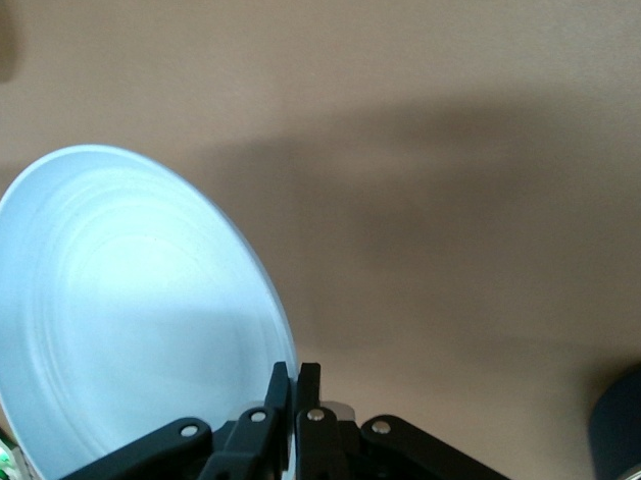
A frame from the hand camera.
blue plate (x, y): (127,301)
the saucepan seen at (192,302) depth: No saucepan visible.
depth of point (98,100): 423 mm.
